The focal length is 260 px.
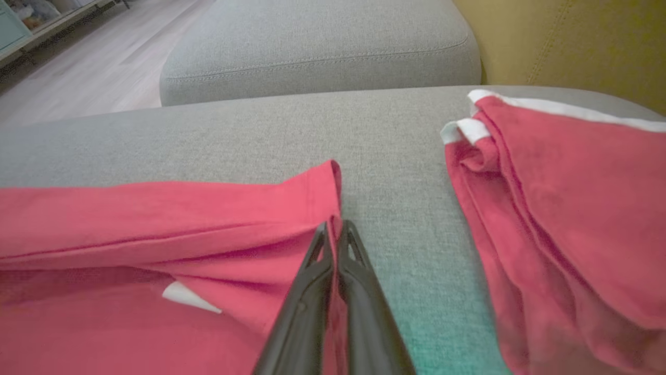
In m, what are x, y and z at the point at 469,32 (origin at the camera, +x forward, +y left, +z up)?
(0.386, -0.209, 0.271)

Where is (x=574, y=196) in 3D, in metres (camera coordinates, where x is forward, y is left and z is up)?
(0.103, -0.100, 0.005)

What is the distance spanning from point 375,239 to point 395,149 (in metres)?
0.08

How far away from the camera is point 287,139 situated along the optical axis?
0.20 meters

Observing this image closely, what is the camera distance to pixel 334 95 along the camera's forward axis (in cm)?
26.1

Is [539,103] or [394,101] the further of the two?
[394,101]

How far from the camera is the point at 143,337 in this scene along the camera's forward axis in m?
0.11

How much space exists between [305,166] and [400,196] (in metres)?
0.07

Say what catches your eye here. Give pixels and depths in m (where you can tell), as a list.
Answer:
- yellow backrest (572, 41): 0.277 m
- garment (130, 224)
- separate grey cushion block (322, 46): 0.376 m

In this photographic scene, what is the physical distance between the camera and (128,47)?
148.5 cm

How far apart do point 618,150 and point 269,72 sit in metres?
0.40

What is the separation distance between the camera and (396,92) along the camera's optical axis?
0.26 m

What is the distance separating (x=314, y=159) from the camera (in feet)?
0.60

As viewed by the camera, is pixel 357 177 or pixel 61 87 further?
pixel 61 87

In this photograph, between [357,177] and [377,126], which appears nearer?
[357,177]

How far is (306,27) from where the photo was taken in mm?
394

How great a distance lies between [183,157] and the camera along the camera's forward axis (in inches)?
7.83

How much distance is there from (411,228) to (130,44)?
2145mm
